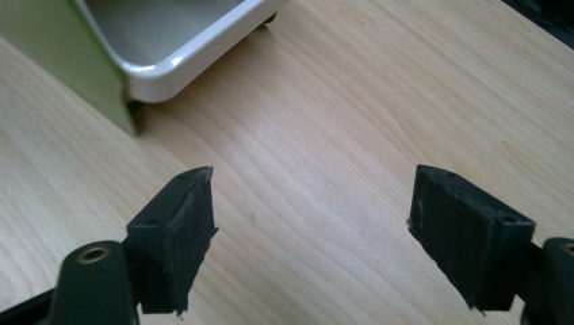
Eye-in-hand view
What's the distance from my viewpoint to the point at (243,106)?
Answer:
0.202 m
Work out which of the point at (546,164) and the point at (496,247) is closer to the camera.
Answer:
the point at (496,247)
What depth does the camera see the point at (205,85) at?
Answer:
0.203 m
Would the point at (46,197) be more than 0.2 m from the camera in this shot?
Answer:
no
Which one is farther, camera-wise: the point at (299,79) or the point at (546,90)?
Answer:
the point at (546,90)
